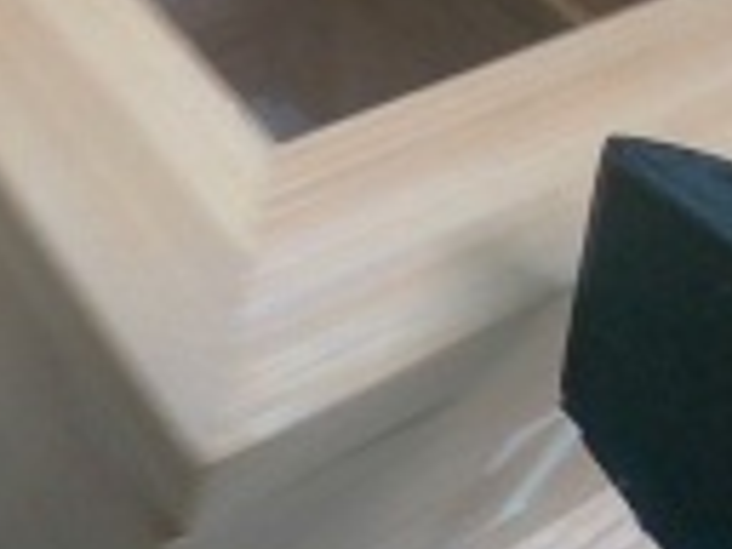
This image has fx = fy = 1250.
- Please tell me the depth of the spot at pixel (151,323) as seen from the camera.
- About 10.1 cm
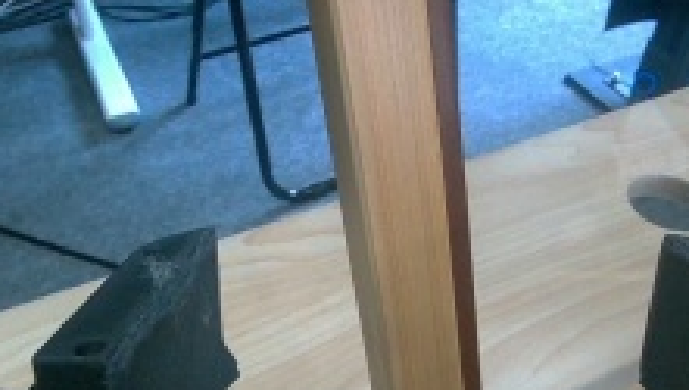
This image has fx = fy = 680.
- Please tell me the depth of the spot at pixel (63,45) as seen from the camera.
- About 165.9 cm
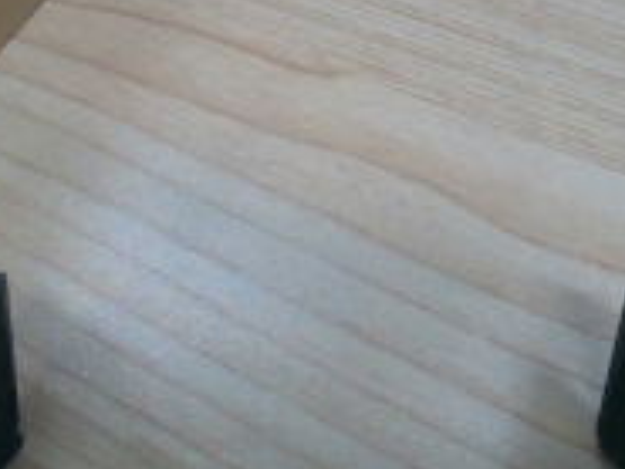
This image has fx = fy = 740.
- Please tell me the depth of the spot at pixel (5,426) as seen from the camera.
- About 9.8 cm
